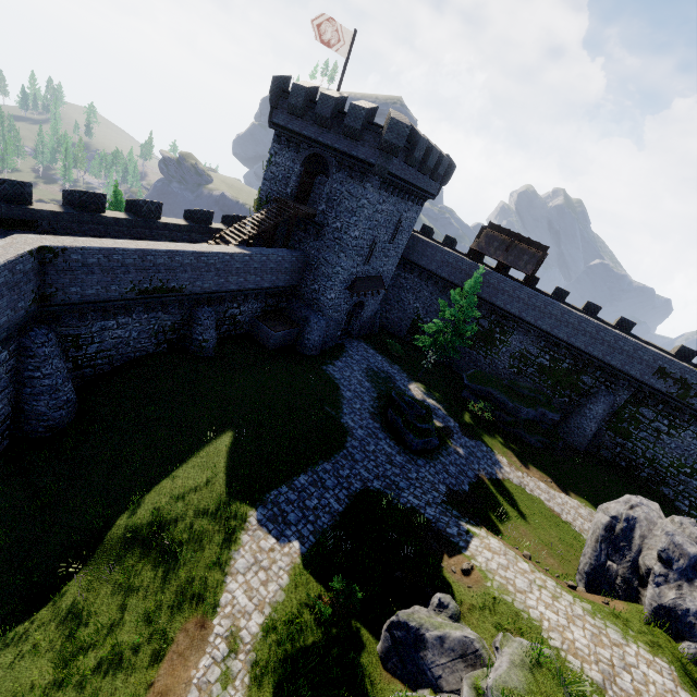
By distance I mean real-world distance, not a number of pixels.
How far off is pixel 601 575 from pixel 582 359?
21074mm

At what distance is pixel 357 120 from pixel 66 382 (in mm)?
21700

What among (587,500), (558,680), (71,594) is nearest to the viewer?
(558,680)

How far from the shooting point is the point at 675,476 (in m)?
29.1

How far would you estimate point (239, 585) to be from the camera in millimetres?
12070

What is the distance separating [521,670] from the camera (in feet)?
29.9

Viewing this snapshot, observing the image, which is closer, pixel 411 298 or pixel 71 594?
pixel 71 594

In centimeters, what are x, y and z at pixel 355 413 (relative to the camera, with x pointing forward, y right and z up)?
(2300, 47, -428)

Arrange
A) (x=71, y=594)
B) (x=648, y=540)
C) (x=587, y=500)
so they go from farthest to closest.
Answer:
(x=587, y=500) > (x=648, y=540) > (x=71, y=594)

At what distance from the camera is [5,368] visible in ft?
45.8

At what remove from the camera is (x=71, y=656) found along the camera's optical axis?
10.2 m

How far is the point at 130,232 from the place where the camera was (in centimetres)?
1953

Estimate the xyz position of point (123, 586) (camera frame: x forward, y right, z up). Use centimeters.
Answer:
(1188, -767, -811)

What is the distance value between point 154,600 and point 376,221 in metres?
24.5

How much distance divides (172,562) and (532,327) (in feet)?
105

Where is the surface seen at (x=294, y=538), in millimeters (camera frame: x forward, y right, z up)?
(14148, -2189, -7715)

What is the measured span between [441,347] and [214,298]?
17.7 metres

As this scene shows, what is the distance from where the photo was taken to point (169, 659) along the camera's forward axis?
1035 cm

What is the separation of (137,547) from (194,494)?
250cm

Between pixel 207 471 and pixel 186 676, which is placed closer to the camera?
pixel 186 676

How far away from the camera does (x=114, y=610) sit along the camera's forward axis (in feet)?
37.0

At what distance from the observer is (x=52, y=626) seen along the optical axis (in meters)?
10.8

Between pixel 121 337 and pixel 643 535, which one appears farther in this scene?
pixel 121 337
